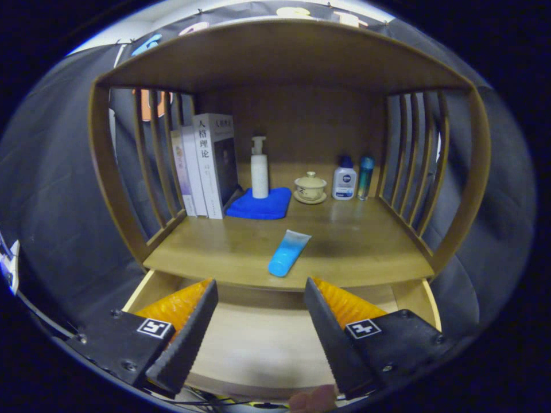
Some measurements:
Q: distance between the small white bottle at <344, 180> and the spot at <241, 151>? 0.295 metres.
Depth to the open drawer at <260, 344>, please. 0.227 metres.
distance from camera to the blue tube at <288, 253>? 0.273 metres.
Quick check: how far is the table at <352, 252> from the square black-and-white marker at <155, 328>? 0.309 metres.
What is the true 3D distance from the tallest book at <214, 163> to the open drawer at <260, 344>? 0.403 metres.
